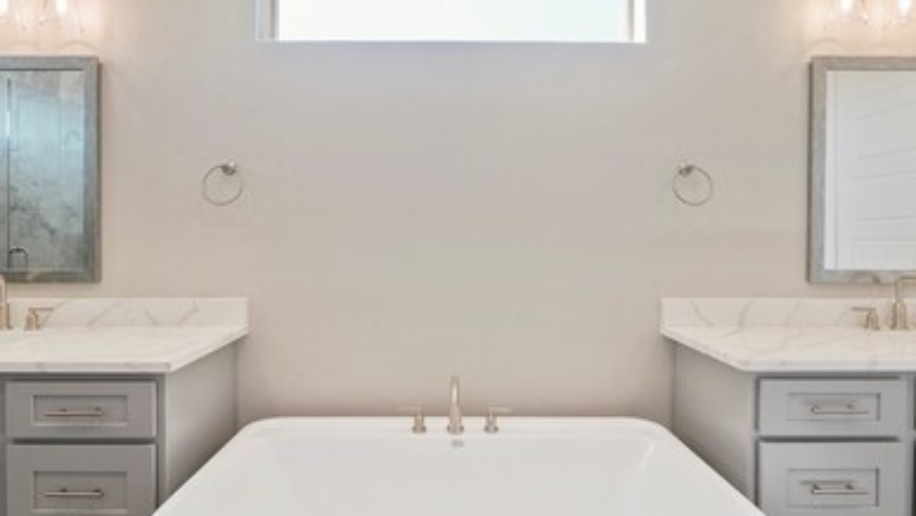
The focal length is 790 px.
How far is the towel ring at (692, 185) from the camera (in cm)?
281.4
